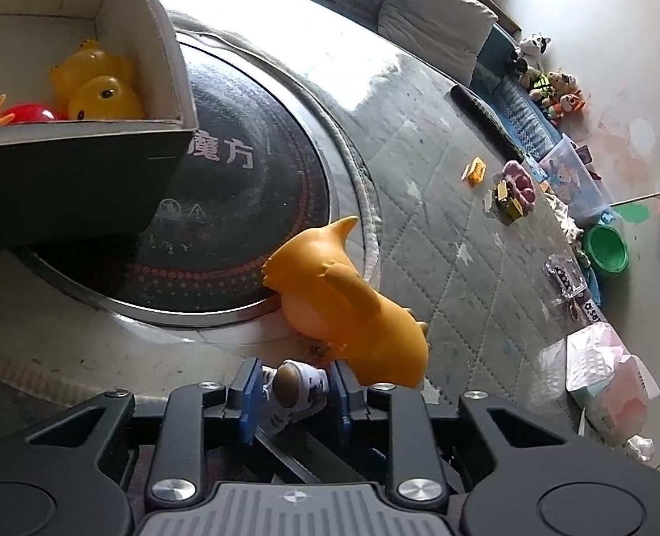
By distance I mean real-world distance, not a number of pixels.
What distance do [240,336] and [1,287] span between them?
11.5 cm

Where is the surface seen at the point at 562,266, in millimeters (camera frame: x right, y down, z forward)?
(302, -2, 488)

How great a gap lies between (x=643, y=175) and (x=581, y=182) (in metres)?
0.376

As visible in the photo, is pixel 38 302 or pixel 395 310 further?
pixel 395 310

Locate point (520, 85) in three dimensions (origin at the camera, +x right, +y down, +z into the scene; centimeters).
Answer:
(112.1, -105.0, 211.6)

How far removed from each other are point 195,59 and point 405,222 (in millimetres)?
212

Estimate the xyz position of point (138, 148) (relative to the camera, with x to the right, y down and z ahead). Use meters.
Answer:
(-0.067, -0.042, 0.134)

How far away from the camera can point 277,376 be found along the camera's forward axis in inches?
5.58

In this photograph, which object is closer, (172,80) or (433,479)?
(433,479)

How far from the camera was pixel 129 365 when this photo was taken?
0.159 meters

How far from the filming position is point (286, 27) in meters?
0.404

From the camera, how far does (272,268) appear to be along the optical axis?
0.670ft

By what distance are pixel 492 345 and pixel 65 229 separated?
12.14 inches

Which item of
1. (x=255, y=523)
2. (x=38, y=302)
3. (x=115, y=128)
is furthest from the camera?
(x=38, y=302)

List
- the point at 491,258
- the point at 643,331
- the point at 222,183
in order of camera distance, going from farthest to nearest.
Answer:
the point at 643,331 > the point at 491,258 > the point at 222,183

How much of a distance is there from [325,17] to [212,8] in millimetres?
197

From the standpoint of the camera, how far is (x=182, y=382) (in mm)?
169

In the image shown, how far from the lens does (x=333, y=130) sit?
34.2 centimetres

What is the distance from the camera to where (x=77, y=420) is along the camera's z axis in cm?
7.5

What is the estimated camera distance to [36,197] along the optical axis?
0.126 m

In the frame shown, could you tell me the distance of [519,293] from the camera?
0.400 meters

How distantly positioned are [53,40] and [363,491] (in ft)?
0.967
